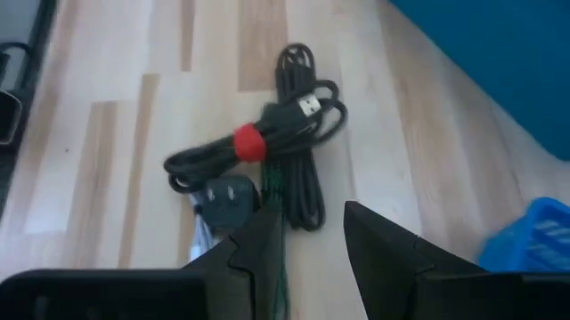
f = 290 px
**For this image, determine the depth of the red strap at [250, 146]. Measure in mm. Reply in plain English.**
In this image, the depth of the red strap at [250, 146] is roughly 185 millimeters.

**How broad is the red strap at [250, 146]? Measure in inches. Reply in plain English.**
The span of the red strap at [250, 146] from edge to edge is 0.7 inches.

